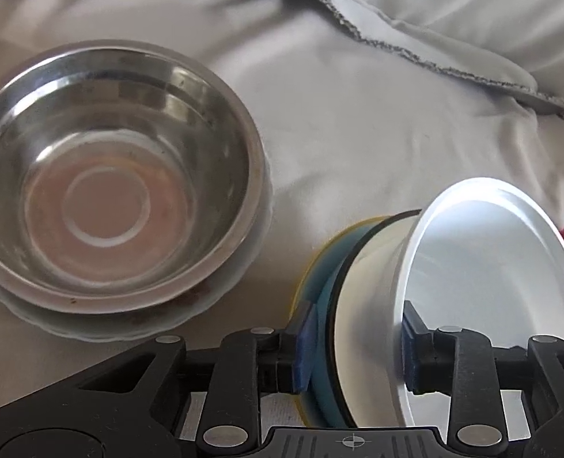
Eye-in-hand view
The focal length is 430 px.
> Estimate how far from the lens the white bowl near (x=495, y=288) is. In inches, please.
~7.5 inches
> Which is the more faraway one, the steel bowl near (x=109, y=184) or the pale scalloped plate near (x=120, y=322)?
the steel bowl
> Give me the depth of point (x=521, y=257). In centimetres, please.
~18.6 centimetres
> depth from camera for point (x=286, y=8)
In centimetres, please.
~41.0 centimetres
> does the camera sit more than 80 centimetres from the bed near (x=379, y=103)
no
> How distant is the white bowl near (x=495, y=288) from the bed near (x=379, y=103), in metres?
~0.247 metres
